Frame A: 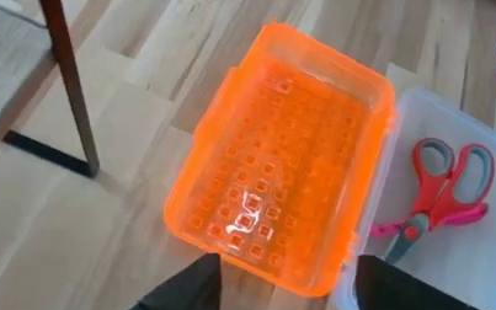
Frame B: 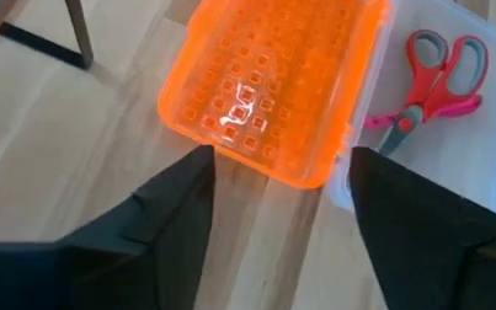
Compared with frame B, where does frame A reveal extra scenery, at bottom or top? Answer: Top.
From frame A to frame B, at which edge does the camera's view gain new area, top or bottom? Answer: Bottom.
